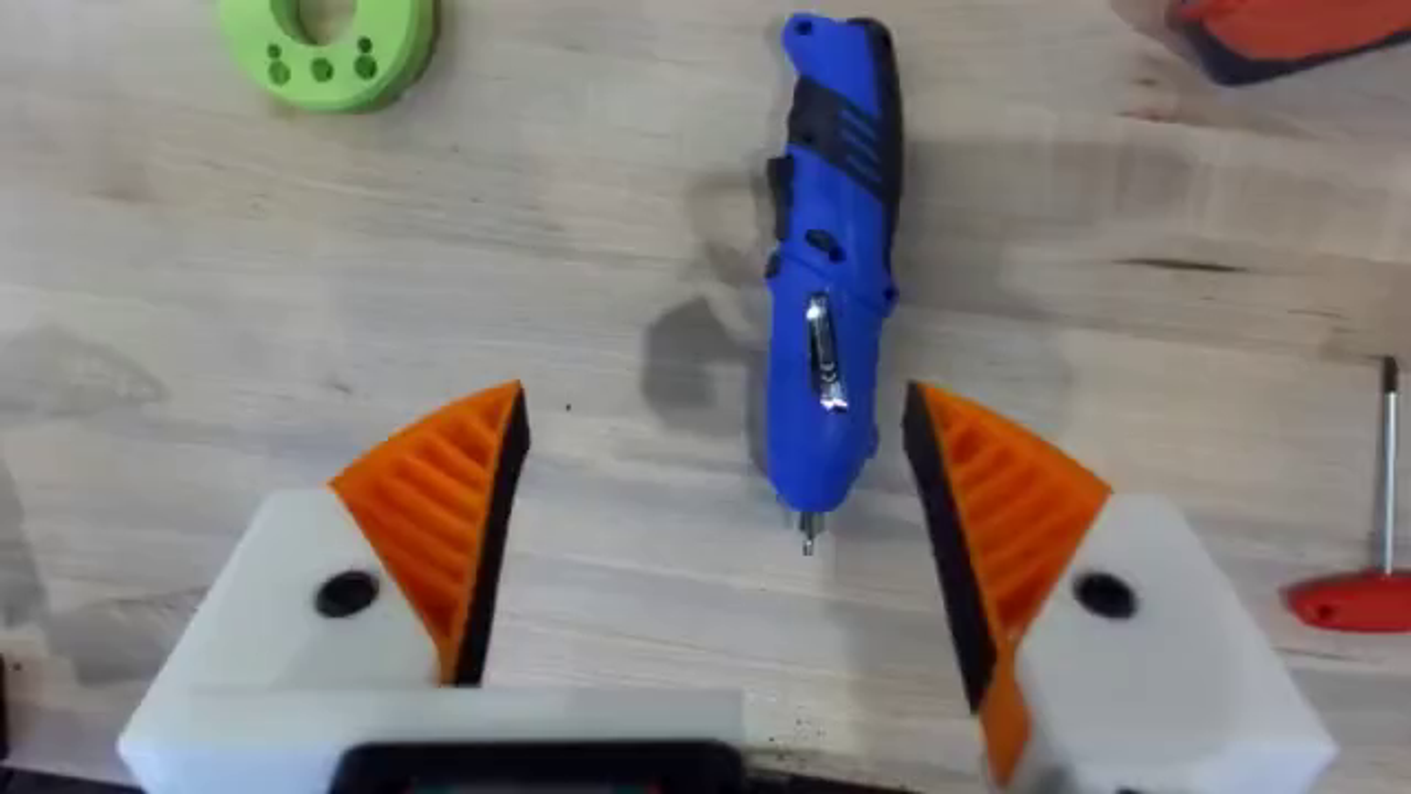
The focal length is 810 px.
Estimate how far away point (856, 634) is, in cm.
39.4
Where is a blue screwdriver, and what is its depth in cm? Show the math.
Location: (834, 175)
Edge pixels: (767, 282), (893, 288)
Size in the image = √((893 − 767)² + (288 − 282)²) = 126 px
True size ≈ 5.1 cm
Depth = focal length × true size / size in the image = 810 × 5.1 / 126 = 32.8 cm
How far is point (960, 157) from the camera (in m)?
0.348
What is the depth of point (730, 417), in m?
0.377
